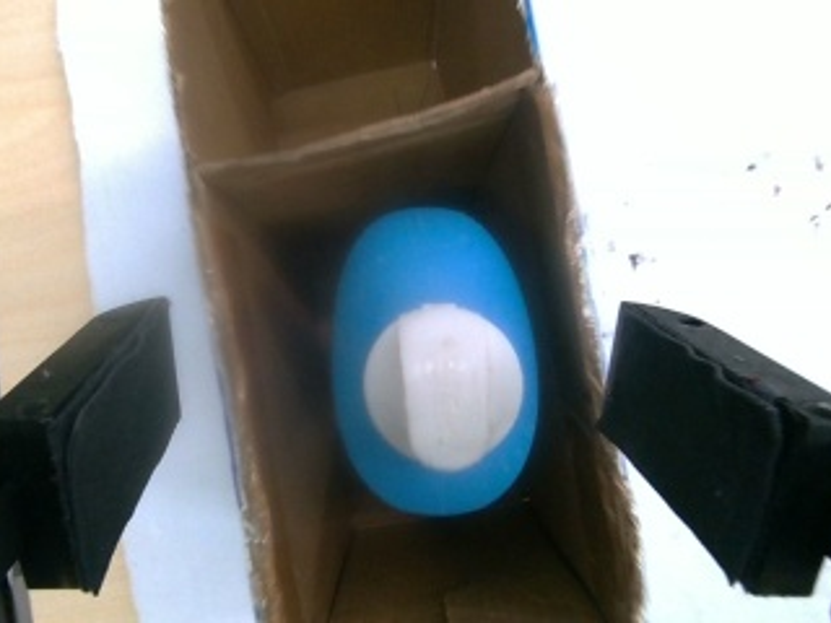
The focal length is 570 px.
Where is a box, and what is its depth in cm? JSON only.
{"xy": [364, 105], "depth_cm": 31.7}
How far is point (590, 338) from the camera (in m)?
0.140
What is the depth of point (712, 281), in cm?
28.9
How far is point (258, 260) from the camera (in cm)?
19.5
